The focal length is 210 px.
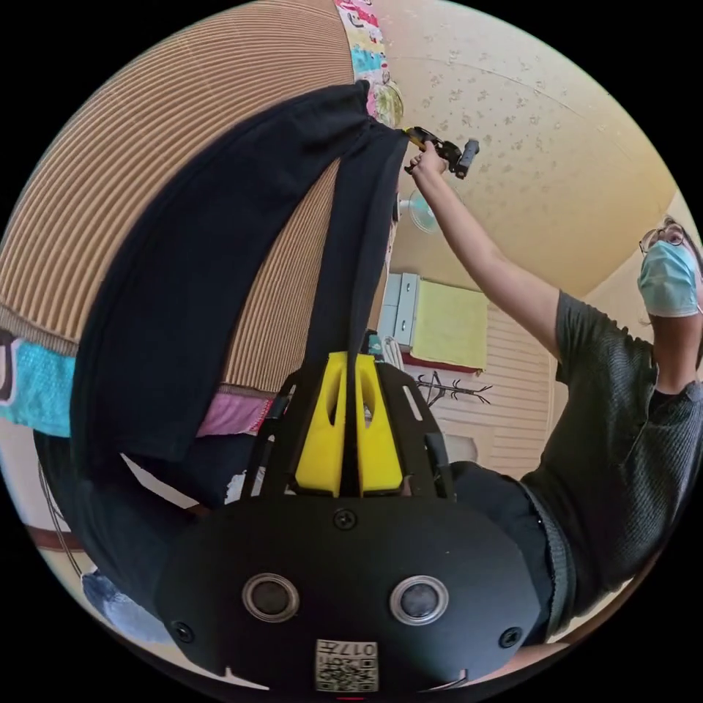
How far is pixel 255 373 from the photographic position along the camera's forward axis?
234 millimetres

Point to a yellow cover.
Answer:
(448, 324)

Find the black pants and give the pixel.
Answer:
[198, 293]

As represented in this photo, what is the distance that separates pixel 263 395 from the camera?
270 millimetres

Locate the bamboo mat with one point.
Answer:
(182, 124)
